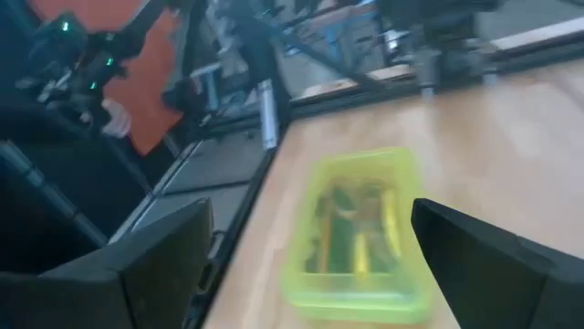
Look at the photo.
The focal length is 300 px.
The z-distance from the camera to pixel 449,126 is 47 centimeters.
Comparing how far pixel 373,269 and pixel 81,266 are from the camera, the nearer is pixel 81,266.
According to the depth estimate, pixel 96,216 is 206 centimeters from the camera.
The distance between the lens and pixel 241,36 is 60 centimeters.
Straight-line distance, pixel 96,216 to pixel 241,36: 203 centimeters.
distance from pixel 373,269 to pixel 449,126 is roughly 29 centimeters
